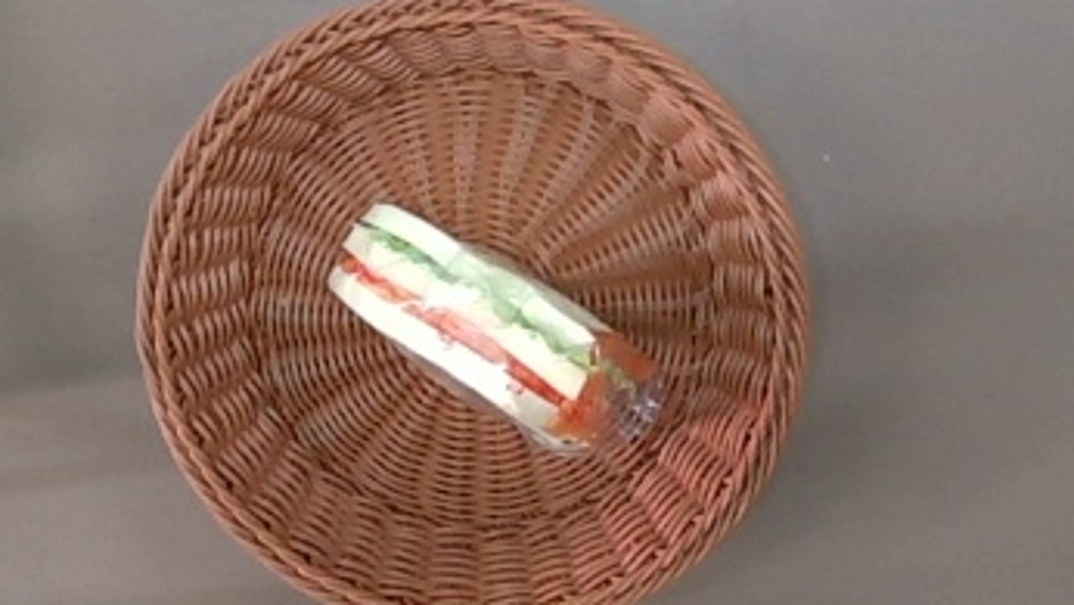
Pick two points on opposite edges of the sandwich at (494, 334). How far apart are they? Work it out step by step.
Real span ≈ 5.2 cm
Opposite edges: (460, 385), (532, 280)
Span in pixels = √((532 - 460)² + (385 - 280)²) = 127 px
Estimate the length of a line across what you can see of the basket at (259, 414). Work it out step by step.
Real span ≈ 29.6 cm
Opposite edges: (138, 314), (808, 314)
Span in pixels = 808 - 138 = 670 px
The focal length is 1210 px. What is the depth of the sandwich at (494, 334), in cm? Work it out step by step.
Depth = focal length × real span / span in pixels = 1210 × 5.2 / 127 = 49.5 cm
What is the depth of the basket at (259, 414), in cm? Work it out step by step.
Depth = focal length × real span / span in pixels = 1210 × 29.6 / 670 = 53.5 cm
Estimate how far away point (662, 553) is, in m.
0.545
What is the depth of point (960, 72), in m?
0.567
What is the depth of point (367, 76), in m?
0.546
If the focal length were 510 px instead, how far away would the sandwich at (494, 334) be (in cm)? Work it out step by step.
Depth = focal length × real span / span in pixels = 510 × 5.2 / 127 = 20.9 cm
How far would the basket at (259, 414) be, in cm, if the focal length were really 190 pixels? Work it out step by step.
Depth = focal length × real span / span in pixels = 190 × 29.6 / 670 = 8.4 cm
